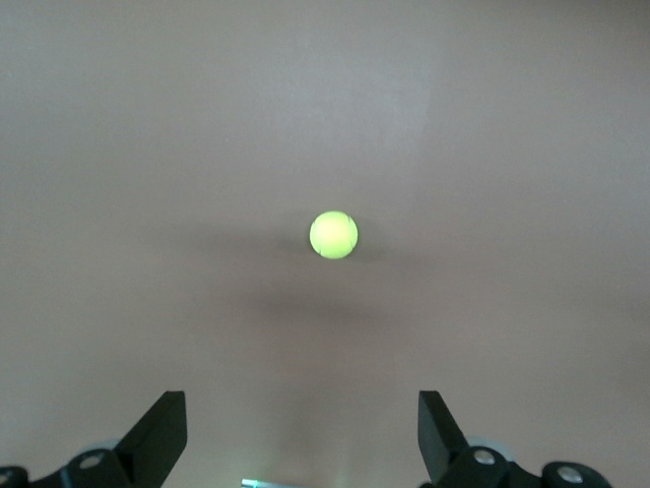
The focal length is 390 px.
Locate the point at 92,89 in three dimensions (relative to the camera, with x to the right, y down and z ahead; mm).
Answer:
(-314, -211, 521)

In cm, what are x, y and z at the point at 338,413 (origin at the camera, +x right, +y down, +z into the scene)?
(1.7, 26.2, 62.5)

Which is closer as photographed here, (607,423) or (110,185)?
(110,185)

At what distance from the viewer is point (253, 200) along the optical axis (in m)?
0.55

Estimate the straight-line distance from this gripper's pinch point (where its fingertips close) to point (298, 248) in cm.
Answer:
40.9

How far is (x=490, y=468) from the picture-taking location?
0.10 metres

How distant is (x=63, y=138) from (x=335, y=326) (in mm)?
465

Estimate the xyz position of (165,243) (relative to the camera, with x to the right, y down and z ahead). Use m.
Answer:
(-0.236, -0.007, 0.567)

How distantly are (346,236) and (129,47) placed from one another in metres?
0.38

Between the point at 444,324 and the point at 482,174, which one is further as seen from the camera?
the point at 444,324

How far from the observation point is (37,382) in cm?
62.0

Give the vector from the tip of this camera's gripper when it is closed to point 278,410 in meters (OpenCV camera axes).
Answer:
(-0.068, 0.196, 0.462)

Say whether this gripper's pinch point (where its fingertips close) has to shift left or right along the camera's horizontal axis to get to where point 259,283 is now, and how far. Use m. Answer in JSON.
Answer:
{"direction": "left", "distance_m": 0.091}

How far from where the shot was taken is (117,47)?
50.9cm

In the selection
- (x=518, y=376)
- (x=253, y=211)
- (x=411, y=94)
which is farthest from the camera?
(x=518, y=376)

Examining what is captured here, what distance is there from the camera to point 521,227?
0.56 meters

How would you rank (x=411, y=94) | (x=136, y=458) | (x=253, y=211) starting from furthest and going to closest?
(x=253, y=211)
(x=411, y=94)
(x=136, y=458)

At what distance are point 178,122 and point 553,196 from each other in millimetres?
526

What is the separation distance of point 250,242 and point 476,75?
37.9 cm

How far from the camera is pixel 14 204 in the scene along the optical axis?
0.56m

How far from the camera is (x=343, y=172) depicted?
542mm

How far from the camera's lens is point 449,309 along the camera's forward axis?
1.918 feet

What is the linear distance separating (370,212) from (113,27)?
0.41m

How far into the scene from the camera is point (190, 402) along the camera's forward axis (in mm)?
624

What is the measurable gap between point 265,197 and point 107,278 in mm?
268

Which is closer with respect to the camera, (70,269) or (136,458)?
(136,458)

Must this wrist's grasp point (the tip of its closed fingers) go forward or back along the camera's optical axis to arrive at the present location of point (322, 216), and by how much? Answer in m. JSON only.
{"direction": "forward", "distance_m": 0.357}
